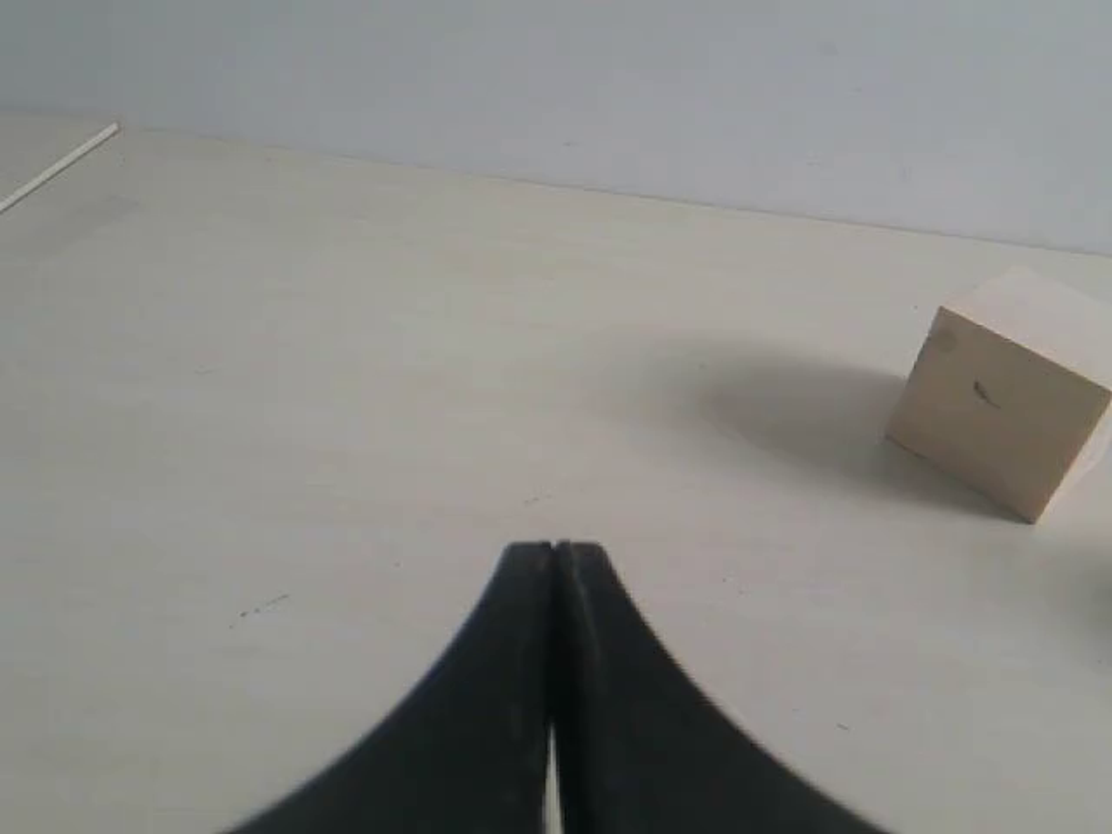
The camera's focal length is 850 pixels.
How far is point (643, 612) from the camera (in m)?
0.334
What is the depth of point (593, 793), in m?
0.064
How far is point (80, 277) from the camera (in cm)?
48.4
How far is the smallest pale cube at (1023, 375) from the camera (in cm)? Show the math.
Physical size ≈ 10.8 cm
Edge pixels: (970, 483), (1068, 288)
Apparent size = √((1068 - 970)² + (483 - 288)²) = 218 px
Distance from the camera = focal length · physical size / apparent size = 850 · 10.8 / 218 = 42.1 cm
